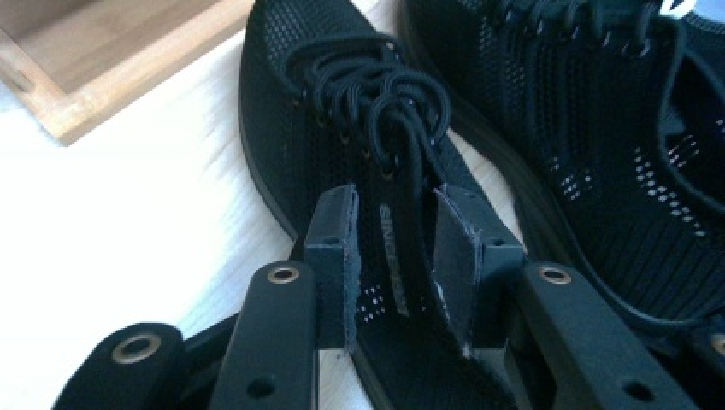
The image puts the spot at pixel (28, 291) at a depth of 19 cm.
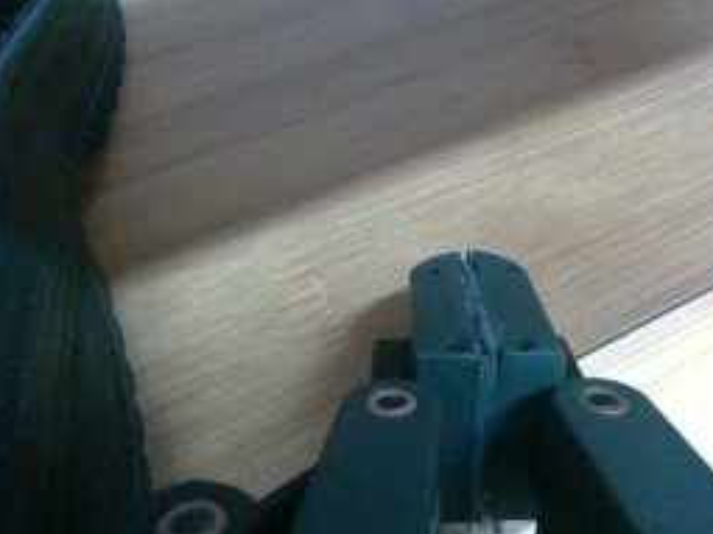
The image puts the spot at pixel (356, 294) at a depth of 12 cm.
